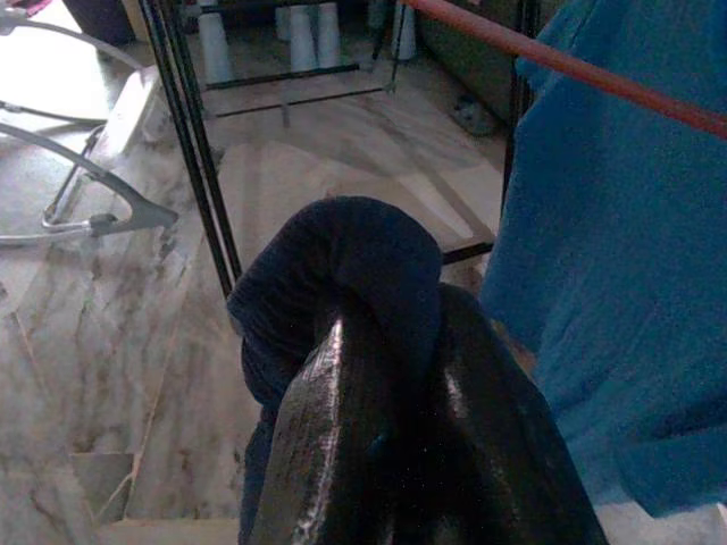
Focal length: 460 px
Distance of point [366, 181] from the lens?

44.3 in

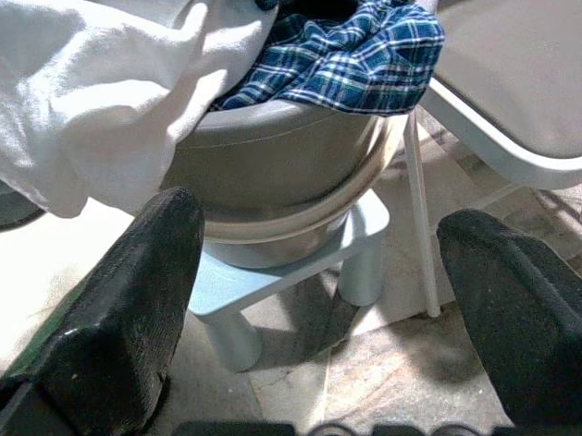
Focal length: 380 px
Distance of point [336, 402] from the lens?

26.0 in

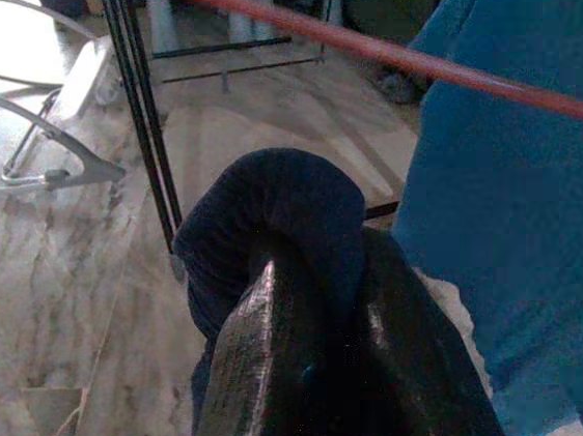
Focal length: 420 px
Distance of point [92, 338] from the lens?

30.1 in

